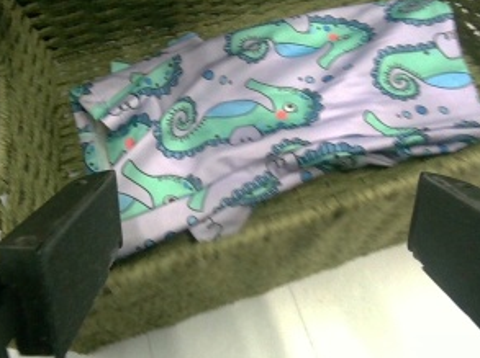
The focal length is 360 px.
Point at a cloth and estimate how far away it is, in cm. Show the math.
Position in the image: (271, 120)
Edge pixels: (114, 167), (457, 45)
Apparent span = sqrt((457 - 114)^2 + (167 - 45)^2) = 364 px
True span ≈ 26.4 cm
Distance = focal length * true span / apparent span = 360 * 26.4 / 364 = 26.1 cm
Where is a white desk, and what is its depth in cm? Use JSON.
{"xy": [343, 322], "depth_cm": 21.2}
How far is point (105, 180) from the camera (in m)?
0.088
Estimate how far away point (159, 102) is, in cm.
25.0
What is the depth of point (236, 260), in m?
0.138
